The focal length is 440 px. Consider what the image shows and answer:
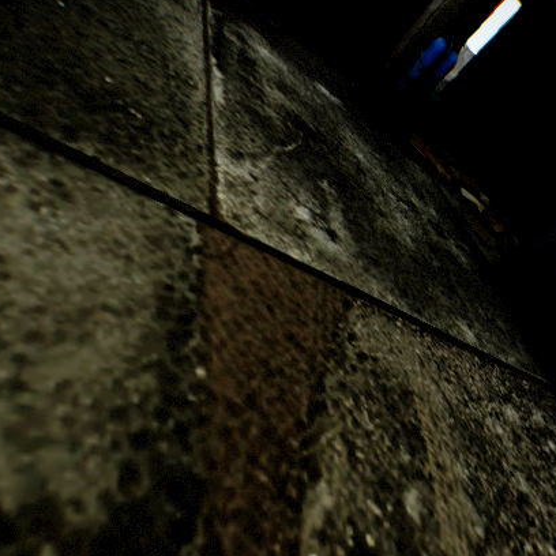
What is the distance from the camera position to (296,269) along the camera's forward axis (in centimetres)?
254

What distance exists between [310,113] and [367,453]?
3.86 meters

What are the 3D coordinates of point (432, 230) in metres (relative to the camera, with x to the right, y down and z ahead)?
(1.84, -0.54, 5.08)

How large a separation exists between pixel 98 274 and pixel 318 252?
1516mm

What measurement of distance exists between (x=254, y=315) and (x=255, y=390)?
410mm

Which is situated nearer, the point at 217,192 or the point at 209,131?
the point at 217,192

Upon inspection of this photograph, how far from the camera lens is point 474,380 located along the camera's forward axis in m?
3.12

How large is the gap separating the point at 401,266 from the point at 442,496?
2.05 metres

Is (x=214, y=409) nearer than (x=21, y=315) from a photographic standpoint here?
No

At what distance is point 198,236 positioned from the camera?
85.0 inches

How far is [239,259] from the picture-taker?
224cm

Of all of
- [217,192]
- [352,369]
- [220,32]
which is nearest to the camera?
[352,369]

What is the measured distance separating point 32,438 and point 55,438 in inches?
2.1

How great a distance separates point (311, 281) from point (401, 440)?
1.01 m

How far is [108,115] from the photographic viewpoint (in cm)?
236

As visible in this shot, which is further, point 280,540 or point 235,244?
point 235,244

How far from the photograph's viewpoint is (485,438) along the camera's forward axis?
2.65 metres

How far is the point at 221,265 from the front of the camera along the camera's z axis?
212 cm

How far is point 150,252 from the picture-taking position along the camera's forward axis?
188 cm

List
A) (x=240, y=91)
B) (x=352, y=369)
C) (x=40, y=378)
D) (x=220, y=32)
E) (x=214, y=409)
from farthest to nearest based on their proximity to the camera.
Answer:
1. (x=220, y=32)
2. (x=240, y=91)
3. (x=352, y=369)
4. (x=214, y=409)
5. (x=40, y=378)

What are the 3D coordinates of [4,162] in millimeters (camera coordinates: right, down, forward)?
(-984, -408, 1727)

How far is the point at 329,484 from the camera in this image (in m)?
1.63

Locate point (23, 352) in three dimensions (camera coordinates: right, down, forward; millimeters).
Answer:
(-715, 217, 1290)
